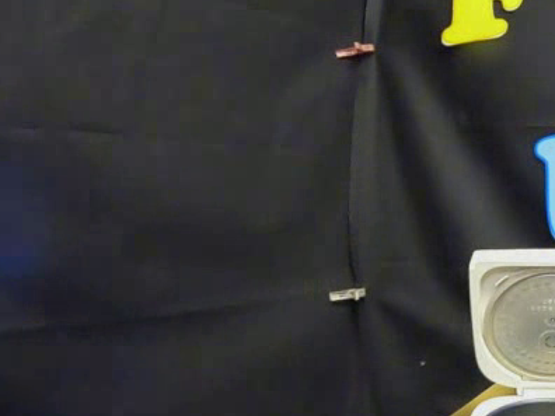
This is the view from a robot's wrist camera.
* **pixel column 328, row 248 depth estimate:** 116.3 cm
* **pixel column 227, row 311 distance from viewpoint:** 100.2 cm
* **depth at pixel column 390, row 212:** 116.5 cm
